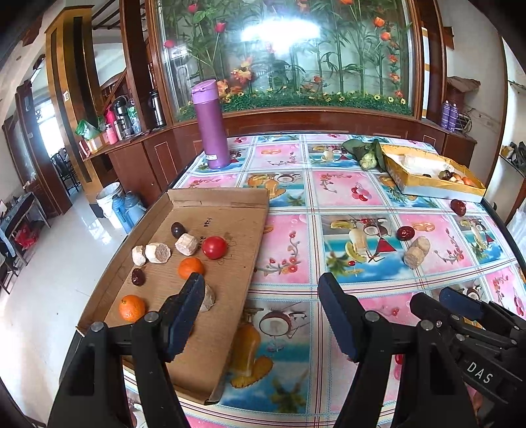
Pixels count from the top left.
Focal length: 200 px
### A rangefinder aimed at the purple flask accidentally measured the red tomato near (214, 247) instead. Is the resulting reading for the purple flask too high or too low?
too low

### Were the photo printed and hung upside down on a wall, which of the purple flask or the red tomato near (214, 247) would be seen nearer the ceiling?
the red tomato

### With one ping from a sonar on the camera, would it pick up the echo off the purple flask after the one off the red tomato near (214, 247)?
yes

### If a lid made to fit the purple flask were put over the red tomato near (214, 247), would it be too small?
no

